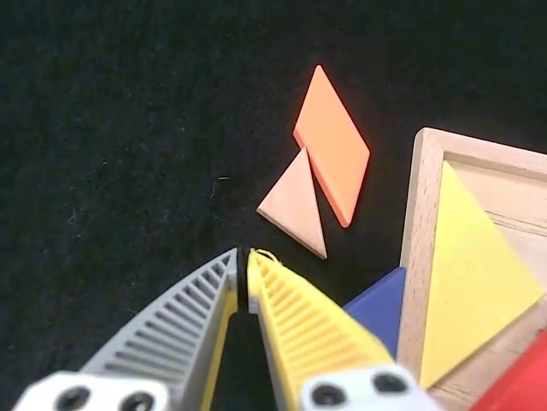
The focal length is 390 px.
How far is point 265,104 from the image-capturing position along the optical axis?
0.179 metres

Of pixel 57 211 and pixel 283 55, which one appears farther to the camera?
pixel 283 55

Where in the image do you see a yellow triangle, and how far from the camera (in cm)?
[466,274], 15.9 cm

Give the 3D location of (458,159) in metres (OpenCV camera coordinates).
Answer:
(0.086, -0.018, 0.174)

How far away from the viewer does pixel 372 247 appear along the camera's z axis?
16.6cm

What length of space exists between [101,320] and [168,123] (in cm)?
8.5

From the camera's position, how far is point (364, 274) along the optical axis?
163 millimetres

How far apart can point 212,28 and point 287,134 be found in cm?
6.4

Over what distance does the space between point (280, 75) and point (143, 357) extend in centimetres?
14.0

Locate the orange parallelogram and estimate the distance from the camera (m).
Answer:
(334, 145), 0.169 m

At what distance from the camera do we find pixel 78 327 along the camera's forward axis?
0.486 feet

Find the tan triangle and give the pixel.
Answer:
(295,205)

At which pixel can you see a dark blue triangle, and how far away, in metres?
[379,304], 0.152 metres

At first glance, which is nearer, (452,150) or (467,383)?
(467,383)

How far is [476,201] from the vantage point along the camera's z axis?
0.169 m

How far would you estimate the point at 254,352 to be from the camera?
0.151 metres

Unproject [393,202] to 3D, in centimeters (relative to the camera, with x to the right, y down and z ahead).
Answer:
(5.7, 0.1, 17.2)

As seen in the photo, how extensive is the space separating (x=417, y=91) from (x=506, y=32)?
63mm

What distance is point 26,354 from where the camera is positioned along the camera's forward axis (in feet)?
0.474

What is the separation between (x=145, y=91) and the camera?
17.6cm
